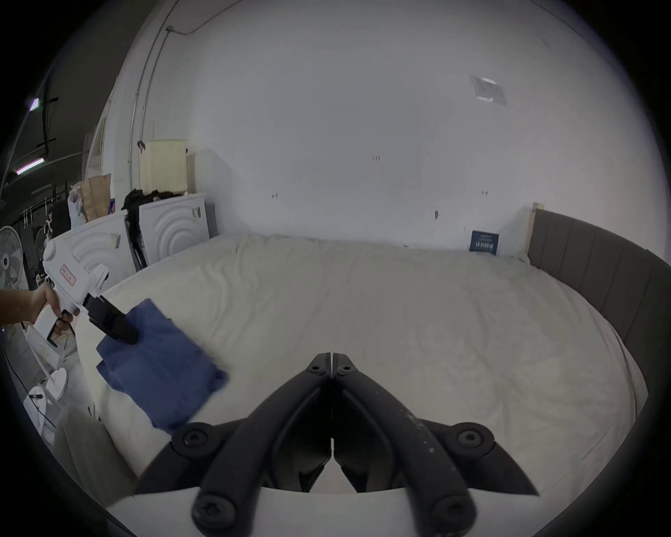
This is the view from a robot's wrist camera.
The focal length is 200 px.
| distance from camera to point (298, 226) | 122.4 cm |
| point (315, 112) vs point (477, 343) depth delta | 59.5 cm |
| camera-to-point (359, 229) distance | 111.4 cm |
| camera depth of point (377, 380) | 28.7 cm |
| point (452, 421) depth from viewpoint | 19.8 cm |
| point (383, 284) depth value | 59.0 cm |
